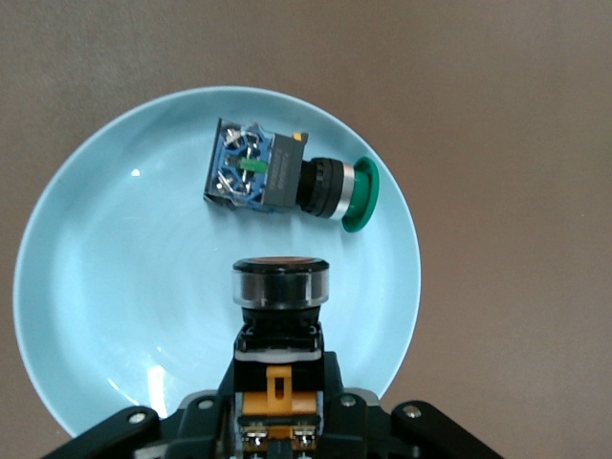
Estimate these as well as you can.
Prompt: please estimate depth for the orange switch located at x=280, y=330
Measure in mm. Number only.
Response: 124

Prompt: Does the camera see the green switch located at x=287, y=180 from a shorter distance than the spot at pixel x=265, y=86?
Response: Yep.

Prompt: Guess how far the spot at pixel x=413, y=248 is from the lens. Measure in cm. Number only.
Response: 19.8

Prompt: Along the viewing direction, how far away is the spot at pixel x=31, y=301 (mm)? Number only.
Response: 145

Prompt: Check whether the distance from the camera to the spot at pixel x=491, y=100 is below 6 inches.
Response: Nope.

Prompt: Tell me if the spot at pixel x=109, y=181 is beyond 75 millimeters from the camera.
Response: Yep.

